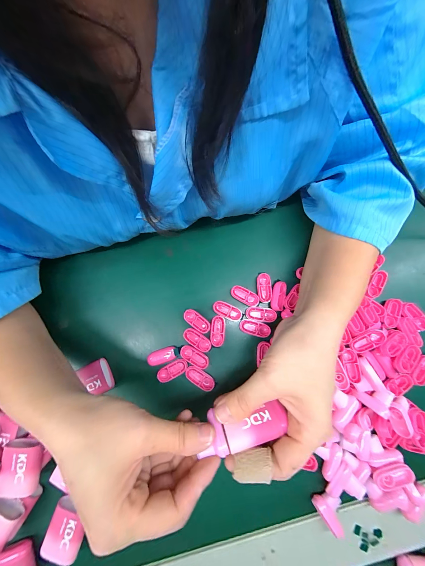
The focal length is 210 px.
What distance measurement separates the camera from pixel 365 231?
17.8 centimetres

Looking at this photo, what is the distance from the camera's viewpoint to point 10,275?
205 millimetres

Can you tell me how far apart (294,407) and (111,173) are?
0.755ft

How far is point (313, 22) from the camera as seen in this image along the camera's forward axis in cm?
12.4

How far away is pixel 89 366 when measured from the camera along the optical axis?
225 mm

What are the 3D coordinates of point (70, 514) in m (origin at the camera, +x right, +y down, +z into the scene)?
(-0.137, 0.223, 0.202)

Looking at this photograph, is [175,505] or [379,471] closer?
[175,505]

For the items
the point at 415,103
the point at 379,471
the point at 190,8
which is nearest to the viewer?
the point at 190,8

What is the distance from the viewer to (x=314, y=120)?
0.160m

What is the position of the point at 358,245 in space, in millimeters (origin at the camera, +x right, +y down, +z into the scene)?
(124, -32, 178)

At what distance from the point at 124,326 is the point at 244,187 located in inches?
8.14

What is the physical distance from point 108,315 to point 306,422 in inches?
9.01

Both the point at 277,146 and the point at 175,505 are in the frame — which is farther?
the point at 277,146

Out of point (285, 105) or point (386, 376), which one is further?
point (386, 376)

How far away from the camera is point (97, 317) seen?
0.253 m

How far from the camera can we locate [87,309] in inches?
9.94

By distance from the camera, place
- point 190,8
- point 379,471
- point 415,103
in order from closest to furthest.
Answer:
point 190,8, point 415,103, point 379,471

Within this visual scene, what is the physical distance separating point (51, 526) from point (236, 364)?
0.776 ft

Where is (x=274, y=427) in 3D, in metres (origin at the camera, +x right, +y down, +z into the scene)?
(0.046, 0.107, 0.155)

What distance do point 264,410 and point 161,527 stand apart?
92mm

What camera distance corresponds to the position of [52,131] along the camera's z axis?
0.463 feet

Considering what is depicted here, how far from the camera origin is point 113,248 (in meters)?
0.261

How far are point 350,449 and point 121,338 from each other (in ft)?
0.900
